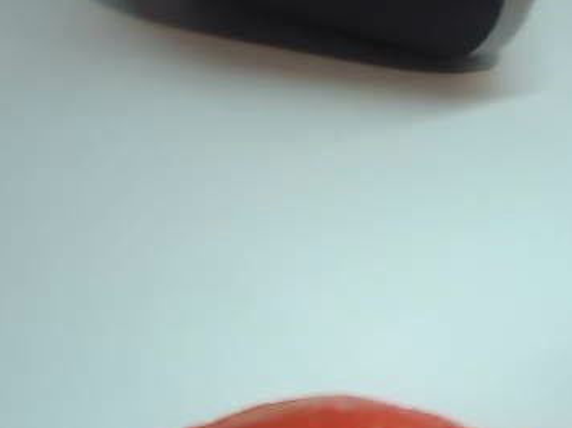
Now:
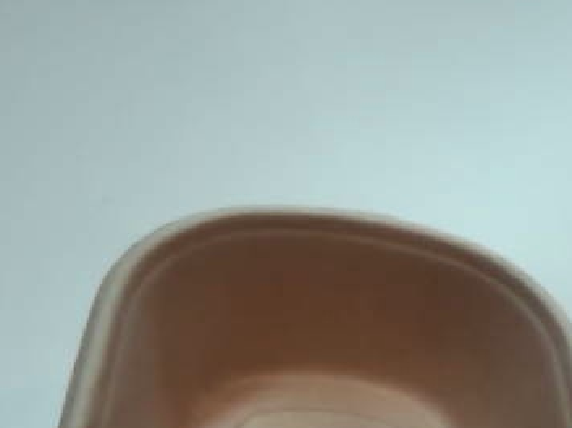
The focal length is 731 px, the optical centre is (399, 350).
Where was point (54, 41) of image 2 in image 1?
out of view
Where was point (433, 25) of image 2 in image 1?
out of view
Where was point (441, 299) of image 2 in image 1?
out of view
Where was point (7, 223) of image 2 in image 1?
out of view
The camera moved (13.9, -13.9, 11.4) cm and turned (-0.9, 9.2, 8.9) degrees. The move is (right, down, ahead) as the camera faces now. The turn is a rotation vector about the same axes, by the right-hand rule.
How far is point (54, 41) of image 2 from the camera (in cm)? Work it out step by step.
Match in image 1: out of view, so can't triangulate
Depth by eye ≈ 28.2 cm
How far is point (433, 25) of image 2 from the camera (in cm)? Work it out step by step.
Match in image 1: out of view, so can't triangulate
Depth by eye ≈ 36.4 cm
